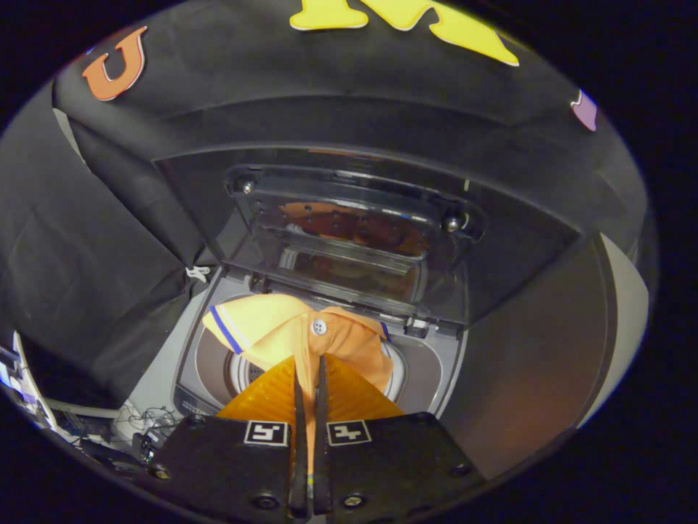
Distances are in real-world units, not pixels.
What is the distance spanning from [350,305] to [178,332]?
3.539 feet

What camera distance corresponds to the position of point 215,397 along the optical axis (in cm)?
21.9

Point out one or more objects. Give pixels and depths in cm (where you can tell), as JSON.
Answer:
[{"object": "lid", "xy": [350, 233]}, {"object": "orange shirt", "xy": [307, 332]}, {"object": "washing machine", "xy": [191, 364], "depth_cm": 23.6}]

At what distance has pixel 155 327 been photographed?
82.7cm

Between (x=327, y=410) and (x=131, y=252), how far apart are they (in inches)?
39.00

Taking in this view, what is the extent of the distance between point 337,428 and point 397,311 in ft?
0.749

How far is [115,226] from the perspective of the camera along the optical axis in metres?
0.500

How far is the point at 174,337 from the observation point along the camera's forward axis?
86.7 cm

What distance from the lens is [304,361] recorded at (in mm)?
129

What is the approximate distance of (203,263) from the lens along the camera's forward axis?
0.983 metres

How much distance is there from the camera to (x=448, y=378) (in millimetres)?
246

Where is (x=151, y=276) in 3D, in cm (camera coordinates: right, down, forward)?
(-85.0, 7.0, 75.0)

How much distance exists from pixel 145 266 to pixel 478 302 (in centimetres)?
108.9

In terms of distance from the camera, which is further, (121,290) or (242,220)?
(121,290)

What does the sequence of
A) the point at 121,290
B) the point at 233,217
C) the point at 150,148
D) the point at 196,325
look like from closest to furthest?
the point at 233,217, the point at 196,325, the point at 150,148, the point at 121,290

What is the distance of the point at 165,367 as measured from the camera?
0.756 m

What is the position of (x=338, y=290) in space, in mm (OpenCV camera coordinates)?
(-12, 39, 282)

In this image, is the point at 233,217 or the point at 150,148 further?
the point at 150,148
